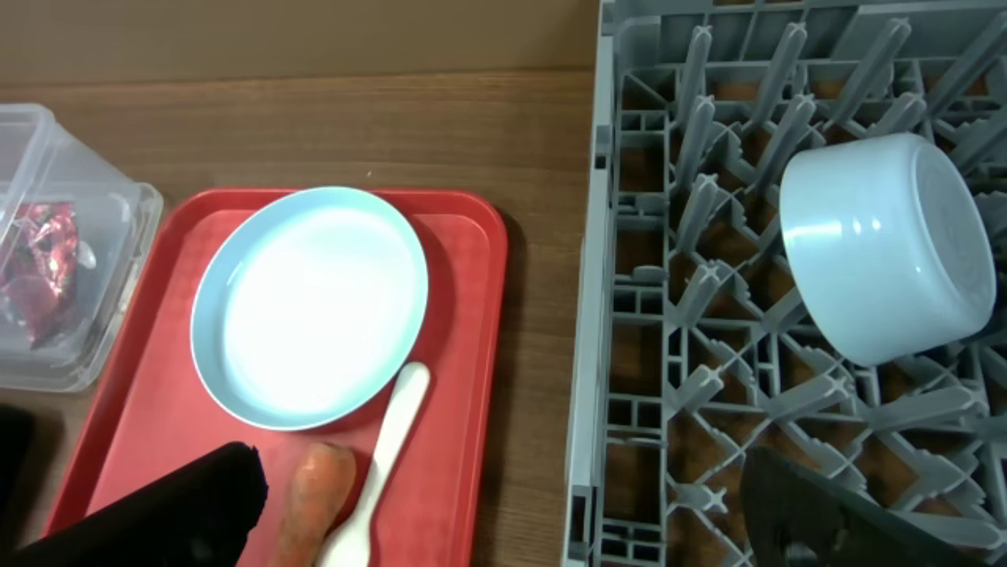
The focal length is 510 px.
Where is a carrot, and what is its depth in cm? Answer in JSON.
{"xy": [320, 487], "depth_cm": 30.1}
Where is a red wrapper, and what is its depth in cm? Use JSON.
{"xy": [40, 241], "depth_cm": 36.6}
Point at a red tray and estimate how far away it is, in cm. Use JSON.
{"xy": [159, 424], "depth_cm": 37.5}
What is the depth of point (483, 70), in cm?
44.7
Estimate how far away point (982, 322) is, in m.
0.221
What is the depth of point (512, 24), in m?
0.397
